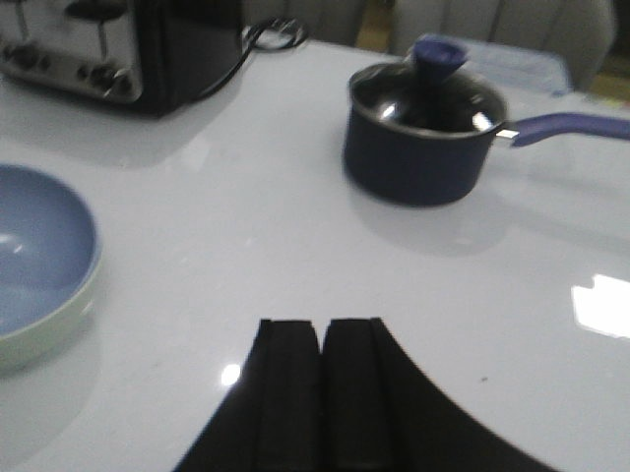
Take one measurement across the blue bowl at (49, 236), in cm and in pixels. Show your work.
Actual size ≈ 12.9 cm
Edges: (50, 177), (50, 348)
Size in pixels = 348 - 177 = 171 px
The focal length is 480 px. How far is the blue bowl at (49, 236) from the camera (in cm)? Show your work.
Depth = focal length · actual size / size in pixels = 480 · 12.9 / 171 = 36.2 cm
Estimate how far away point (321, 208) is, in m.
0.514
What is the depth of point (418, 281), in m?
0.442
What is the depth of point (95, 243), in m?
0.352
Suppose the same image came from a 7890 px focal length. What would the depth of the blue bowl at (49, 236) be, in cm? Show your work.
Depth = focal length · actual size / size in pixels = 7890 · 12.9 / 171 = 595.2 cm
